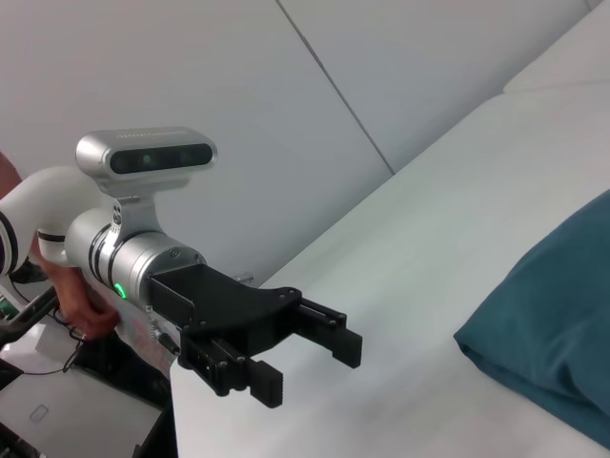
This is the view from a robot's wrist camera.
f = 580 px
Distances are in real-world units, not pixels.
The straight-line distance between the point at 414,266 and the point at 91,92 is 48.0 cm.
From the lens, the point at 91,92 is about 75.0 cm away.
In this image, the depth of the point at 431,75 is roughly 85.8 cm.
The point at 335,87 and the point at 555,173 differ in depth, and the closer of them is the point at 555,173.
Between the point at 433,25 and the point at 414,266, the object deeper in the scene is the point at 433,25.
